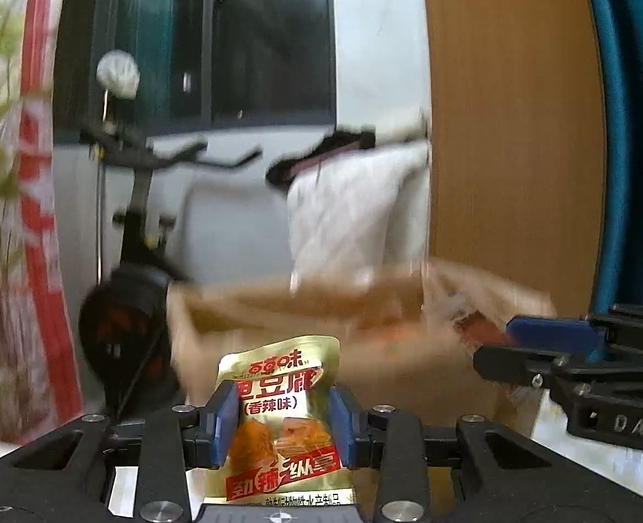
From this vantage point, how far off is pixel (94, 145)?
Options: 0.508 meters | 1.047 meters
1.047 meters
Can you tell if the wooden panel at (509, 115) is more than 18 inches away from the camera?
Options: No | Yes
Yes
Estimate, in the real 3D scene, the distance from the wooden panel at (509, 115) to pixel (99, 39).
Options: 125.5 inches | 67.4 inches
67.4 inches
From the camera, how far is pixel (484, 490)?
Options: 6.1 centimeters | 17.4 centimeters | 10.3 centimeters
6.1 centimeters
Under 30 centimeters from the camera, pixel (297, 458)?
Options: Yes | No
Yes
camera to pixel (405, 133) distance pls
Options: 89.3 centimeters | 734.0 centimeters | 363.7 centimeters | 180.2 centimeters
89.3 centimeters
